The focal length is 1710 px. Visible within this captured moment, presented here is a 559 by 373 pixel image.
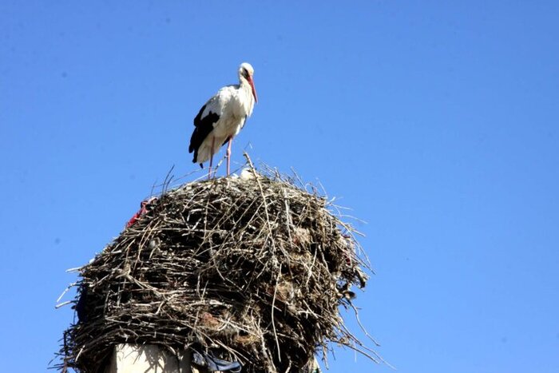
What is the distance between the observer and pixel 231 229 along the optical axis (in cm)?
1598

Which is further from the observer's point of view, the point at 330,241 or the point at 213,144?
the point at 213,144

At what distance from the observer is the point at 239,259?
15.5m

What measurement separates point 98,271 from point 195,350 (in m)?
1.47

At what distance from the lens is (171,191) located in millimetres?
17078

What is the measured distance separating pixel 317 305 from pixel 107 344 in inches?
81.7

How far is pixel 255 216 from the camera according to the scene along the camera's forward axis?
52.7 ft

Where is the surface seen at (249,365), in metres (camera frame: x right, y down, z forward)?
(-0.28, 1.64, 15.69)

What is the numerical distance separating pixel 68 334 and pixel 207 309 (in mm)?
1638

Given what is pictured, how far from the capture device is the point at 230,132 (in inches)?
918

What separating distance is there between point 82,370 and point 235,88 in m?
7.86

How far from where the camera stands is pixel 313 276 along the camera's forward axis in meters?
16.0

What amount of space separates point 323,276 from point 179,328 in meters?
1.91

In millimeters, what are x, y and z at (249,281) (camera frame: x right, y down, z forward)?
(-273, 865, 15539)

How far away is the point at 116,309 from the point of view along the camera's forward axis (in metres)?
15.3

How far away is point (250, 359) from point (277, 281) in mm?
887

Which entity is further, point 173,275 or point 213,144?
point 213,144

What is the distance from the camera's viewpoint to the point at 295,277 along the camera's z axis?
15.8 metres

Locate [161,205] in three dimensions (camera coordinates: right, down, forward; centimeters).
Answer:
(-116, 19, 1686)

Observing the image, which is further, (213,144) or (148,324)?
(213,144)

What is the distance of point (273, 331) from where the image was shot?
1567cm
